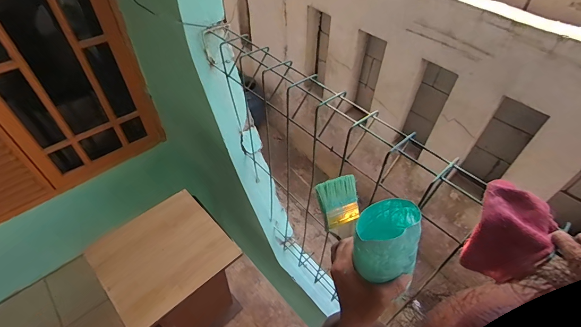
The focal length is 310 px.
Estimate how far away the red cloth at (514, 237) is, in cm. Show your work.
Opposite edges: (531, 193), (496, 282)
Real size: about 17.2 cm
Size in the image = sqrt((531 - 496)^2 + (282 - 193)^2) = 96 px
Distance = focal length * real size / size in the image = 310 * 17.2 / 96 = 55.5 cm
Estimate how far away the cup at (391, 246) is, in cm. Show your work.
Opposite edges: (388, 198), (388, 282)
Real size: about 11.8 cm
Size in the image = 282 - 198 = 84 px
Distance = focal length * real size / size in the image = 310 * 11.8 / 84 = 43.5 cm
